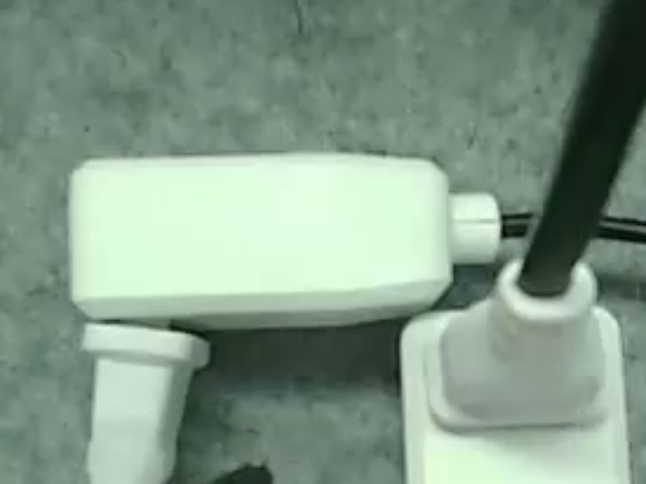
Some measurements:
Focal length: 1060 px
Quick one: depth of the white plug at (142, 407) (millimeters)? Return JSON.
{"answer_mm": 132}
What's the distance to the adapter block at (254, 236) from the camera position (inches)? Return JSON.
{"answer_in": 5.0}
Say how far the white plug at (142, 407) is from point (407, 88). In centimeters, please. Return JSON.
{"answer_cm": 6.4}
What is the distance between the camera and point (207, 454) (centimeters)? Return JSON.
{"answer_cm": 15.2}
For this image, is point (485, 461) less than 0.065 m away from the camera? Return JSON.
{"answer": false}
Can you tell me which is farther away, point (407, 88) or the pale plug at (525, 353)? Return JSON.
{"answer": "point (407, 88)"}
